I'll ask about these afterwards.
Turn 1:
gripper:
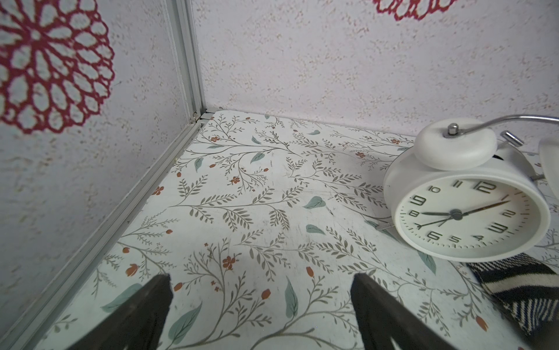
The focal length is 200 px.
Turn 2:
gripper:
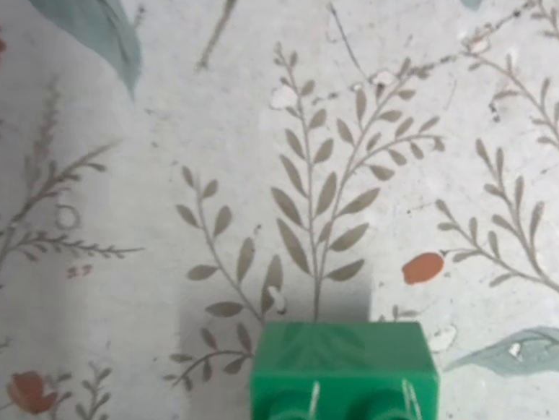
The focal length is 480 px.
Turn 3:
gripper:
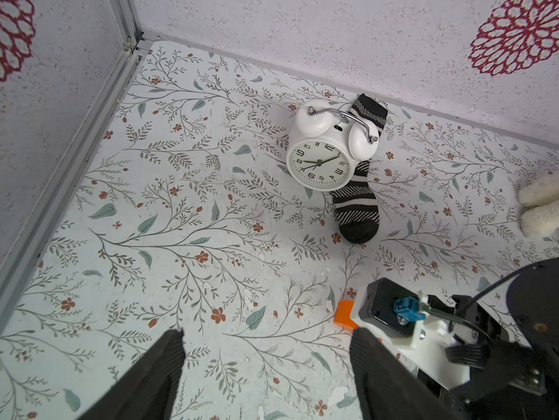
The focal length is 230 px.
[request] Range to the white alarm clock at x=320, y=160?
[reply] 34.5 cm.
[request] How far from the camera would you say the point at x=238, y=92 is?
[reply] 44.8 cm.
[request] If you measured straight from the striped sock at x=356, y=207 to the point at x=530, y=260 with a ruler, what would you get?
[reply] 33.8 cm.
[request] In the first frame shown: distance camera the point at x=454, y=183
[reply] 16.4 cm.
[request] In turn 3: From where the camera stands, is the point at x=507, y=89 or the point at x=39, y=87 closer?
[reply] The point at x=39, y=87.
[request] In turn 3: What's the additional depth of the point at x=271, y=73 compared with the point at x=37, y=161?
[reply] 15.1 cm.
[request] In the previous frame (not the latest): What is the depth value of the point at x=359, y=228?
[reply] 9.9 cm.
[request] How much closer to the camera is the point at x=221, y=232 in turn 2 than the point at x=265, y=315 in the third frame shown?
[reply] 20.9 cm.
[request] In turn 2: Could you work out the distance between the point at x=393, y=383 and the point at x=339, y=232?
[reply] 3.6 cm.
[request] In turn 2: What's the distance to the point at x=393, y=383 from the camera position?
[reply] 7.2 cm.
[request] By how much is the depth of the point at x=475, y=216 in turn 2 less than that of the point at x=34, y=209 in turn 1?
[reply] 10.7 cm.
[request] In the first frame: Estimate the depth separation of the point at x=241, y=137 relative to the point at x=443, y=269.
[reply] 15.6 cm.
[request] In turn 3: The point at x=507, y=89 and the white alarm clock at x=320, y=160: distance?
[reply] 49.4 cm.
